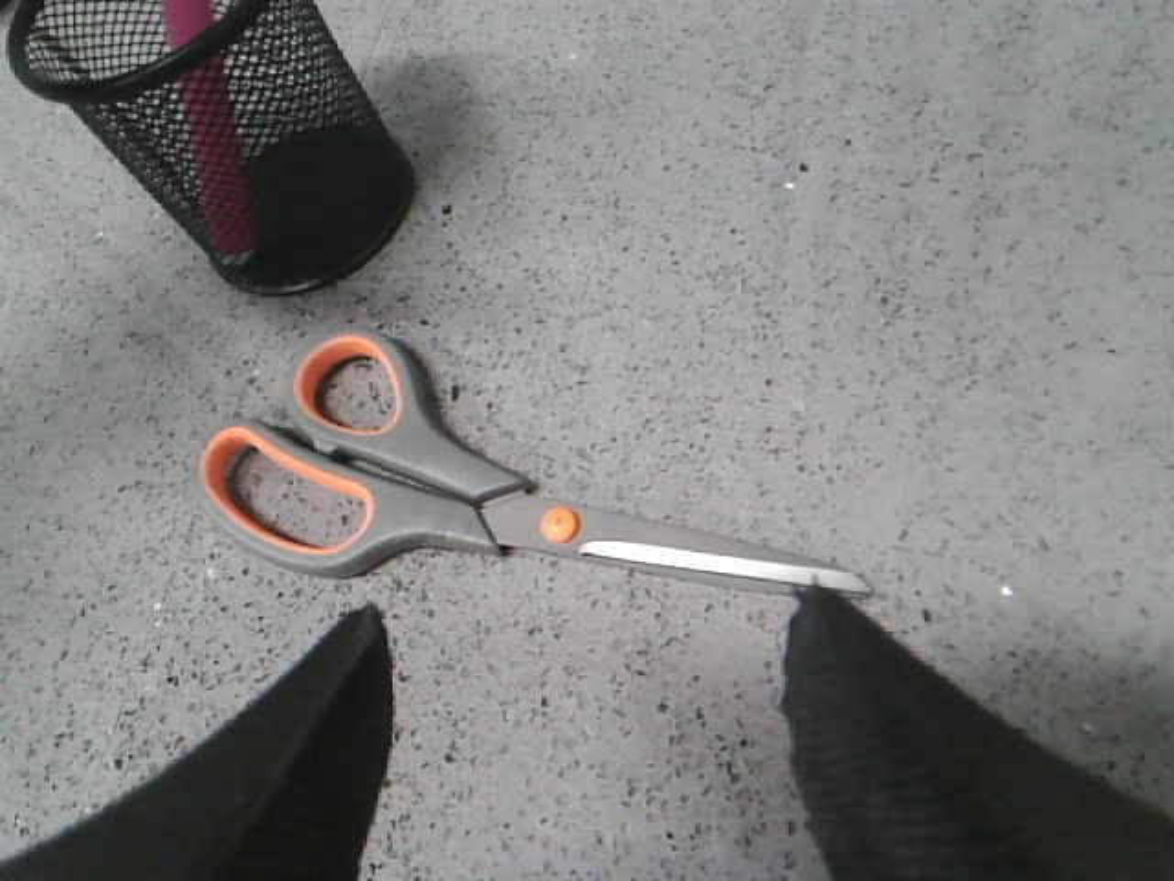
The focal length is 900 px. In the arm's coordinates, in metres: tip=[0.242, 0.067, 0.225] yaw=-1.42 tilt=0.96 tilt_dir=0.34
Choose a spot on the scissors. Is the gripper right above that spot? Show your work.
Scissors: pixel (433, 494)
Going straight down, the gripper lands at: (731, 808)
Error right in the image ≈ -0.073 m
Error up in the image ≈ 0.086 m
Image right, in the arm's axes = (cos(yaw), sin(yaw)) = (cos(-1.42), sin(-1.42)) = (0.150, -0.989)
Image up, in the arm's axes = (-sin(yaw), cos(yaw)) = (0.989, 0.150)
Move = error right × image right + error up × image up = -0.073 × (0.150, -0.989) + 0.086 × (0.989, 0.150) = (0.074, 0.085) m
Target = tip + move = (0.242, 0.067) + (0.074, 0.085) = (0.316, 0.152) m
Length of the move = √(0.074² + 0.085²) = 0.113 m
Lined up (within 0.02 m)? 0.113 ≥ 0.02, so no
